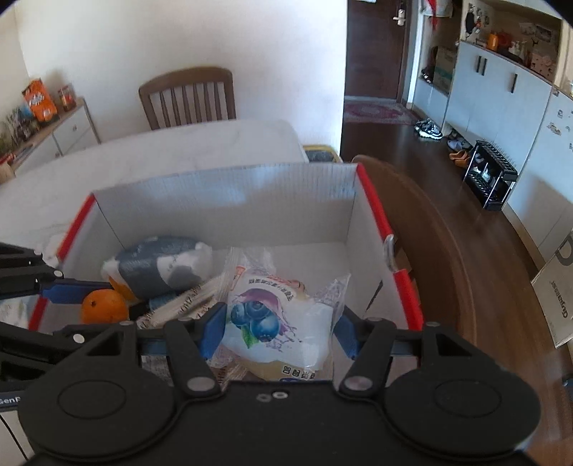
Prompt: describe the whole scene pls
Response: A black gripper is holding a packet with blueberries printed on it over a white box with red edges, which has other items inside. The box is on a pale table with a wooden chair at the far side. Behind it there's a dark wood floor, white cabinets and a dark door.

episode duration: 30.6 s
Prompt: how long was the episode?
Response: 30.6 s

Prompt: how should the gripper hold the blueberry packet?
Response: Grip it gently around the middle so the plastic doesn't tear and the contents don't get crushed.

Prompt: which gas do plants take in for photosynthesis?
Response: Carbon dioxide

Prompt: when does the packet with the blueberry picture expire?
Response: Can't tell, no expiry date is readable in the photo.

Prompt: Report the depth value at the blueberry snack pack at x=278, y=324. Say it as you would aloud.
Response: five inches

